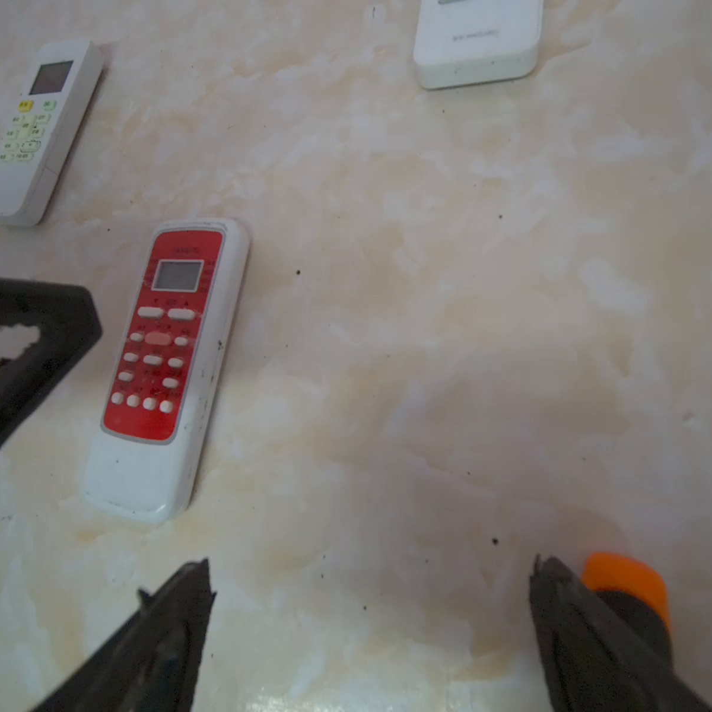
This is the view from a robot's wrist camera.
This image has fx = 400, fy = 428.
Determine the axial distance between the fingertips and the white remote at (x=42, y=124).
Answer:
about 24.1 cm
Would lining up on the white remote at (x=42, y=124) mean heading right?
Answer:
no
